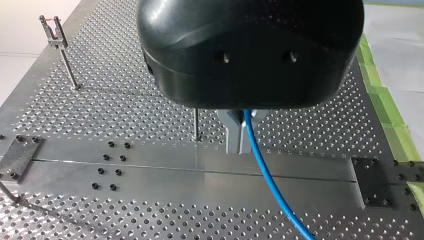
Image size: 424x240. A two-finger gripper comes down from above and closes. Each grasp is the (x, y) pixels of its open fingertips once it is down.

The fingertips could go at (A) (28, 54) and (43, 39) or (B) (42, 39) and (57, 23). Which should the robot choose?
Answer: B

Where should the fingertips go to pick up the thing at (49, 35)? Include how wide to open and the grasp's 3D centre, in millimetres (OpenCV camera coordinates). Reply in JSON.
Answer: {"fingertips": [[45, 37], [57, 26]], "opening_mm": 40, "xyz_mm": [-302, -176, 567]}

